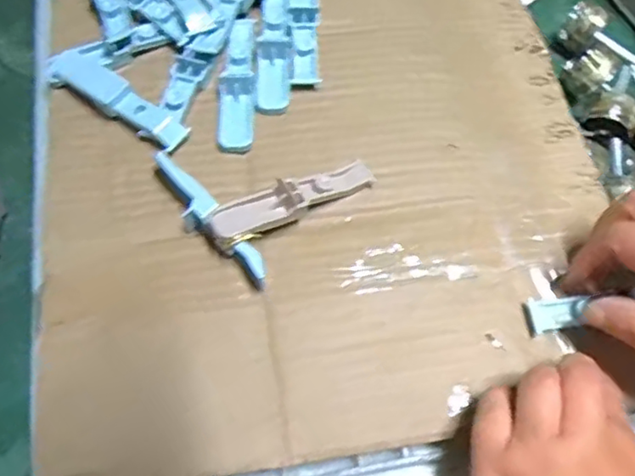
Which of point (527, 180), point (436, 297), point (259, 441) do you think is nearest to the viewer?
point (259, 441)

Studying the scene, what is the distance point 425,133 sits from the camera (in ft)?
1.278

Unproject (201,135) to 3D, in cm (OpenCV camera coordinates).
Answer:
(-7.1, -6.3, 37.3)

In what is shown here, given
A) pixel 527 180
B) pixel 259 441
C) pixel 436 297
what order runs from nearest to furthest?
pixel 259 441 < pixel 436 297 < pixel 527 180

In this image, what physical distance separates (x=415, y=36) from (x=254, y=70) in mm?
122

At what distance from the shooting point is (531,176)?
0.380 meters

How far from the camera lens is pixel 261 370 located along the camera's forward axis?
31.7 centimetres

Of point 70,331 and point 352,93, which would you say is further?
point 352,93

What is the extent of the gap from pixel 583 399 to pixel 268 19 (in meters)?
0.297

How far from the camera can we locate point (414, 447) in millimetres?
314

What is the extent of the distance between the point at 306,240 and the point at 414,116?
0.377 feet

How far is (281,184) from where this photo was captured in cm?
33.8

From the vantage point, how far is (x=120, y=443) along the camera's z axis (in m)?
0.299

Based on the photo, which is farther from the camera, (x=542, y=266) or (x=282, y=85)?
(x=282, y=85)

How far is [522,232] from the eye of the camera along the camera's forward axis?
36.1cm

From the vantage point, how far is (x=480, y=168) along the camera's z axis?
0.379 meters

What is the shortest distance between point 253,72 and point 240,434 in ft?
0.718

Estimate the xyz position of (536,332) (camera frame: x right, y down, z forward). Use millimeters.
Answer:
(120, 52, 332)

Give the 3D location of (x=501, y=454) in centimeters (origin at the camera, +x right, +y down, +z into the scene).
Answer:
(8.1, 9.5, 26.8)

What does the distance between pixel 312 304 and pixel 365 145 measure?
0.364 ft

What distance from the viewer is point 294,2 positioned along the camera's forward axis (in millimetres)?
413

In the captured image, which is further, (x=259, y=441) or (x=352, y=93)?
(x=352, y=93)

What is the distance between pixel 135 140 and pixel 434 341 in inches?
8.48
